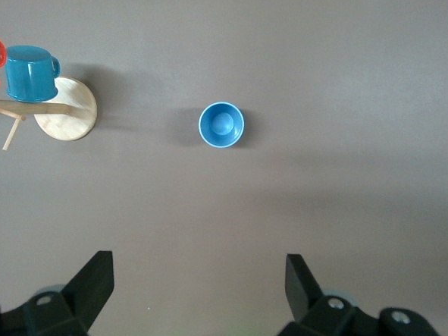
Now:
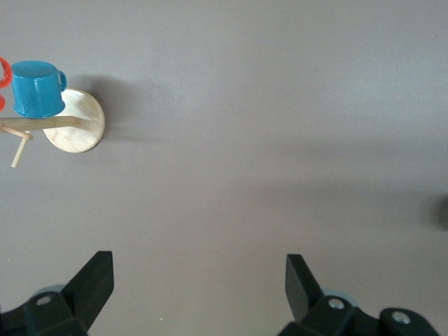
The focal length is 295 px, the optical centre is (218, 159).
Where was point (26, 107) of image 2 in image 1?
[19, 90]
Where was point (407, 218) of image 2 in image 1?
[388, 211]
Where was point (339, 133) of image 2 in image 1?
[325, 128]
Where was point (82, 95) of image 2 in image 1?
[74, 83]
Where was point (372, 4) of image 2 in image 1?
[359, 4]
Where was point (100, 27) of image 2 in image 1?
[94, 17]
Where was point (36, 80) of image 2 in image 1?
[29, 63]
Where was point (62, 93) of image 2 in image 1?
[55, 80]
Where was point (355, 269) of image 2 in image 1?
[338, 261]
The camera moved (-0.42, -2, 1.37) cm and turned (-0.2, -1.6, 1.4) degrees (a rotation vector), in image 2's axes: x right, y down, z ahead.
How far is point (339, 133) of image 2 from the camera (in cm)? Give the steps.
Match in image 1: (325, 128)
Lens distortion: small
With the camera's turn undone = (325, 128) rotated by (0.2, 1.6, -1.4) degrees = (334, 124)
Disparity in y = 124 - 133 = -9 px, too small to triangulate
Depth by eye ≈ 58.0 cm
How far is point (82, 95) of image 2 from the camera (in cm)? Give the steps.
Match in image 1: (74, 83)
Lens distortion: small
With the camera's turn undone = (74, 83) rotated by (0.2, 1.6, -1.4) degrees = (82, 86)
Disparity in y = 86 - 95 = -9 px, too small to triangulate
Depth by eye ≈ 57.2 cm
